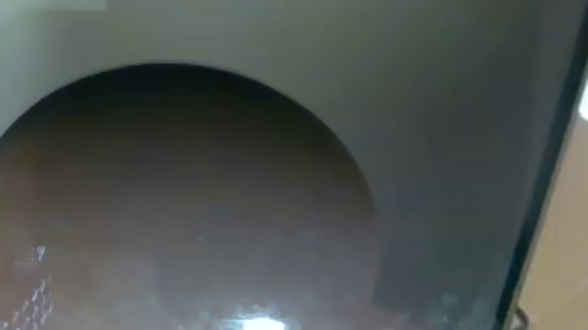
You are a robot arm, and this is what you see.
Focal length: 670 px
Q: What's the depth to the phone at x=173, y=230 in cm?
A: 7.9 centimetres.
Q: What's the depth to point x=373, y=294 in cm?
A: 8.7 centimetres.
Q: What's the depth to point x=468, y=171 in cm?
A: 8.3 centimetres.
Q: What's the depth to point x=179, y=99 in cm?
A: 7.4 centimetres.
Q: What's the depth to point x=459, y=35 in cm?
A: 7.8 centimetres.
